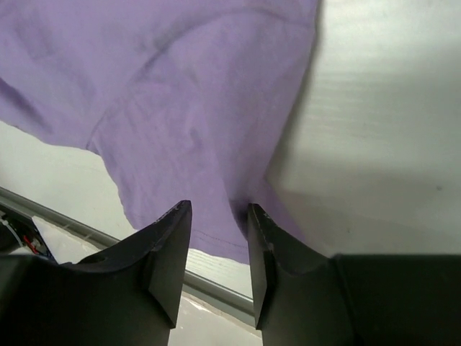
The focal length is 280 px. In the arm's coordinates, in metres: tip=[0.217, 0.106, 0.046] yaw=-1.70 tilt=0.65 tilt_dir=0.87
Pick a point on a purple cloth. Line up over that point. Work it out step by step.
Purple cloth: at (176, 89)
Spot straight below the gripper: (239, 189)
Offset right in the picture ≈ -0.052 m
Offset up in the picture ≈ 0.047 m
Picture right, in the arm's axes = (cos(yaw), sin(yaw)) = (cos(-1.70), sin(-1.70)) = (-0.129, -0.992)
Picture up, in the arm's axes = (-sin(yaw), cos(yaw)) = (0.992, -0.129)
Move = offset right × picture right + offset up × picture up = -0.052 × (-0.129, -0.992) + 0.047 × (0.992, -0.129) = (0.053, 0.046) m
Target = tip + move = (0.217, 0.106) + (0.053, 0.046) = (0.270, 0.152) m
Distance to move = √(0.053² + 0.046²) = 0.070 m
Lined up to begin with (within 0.02 m)? 0.070 ≥ 0.02, so no
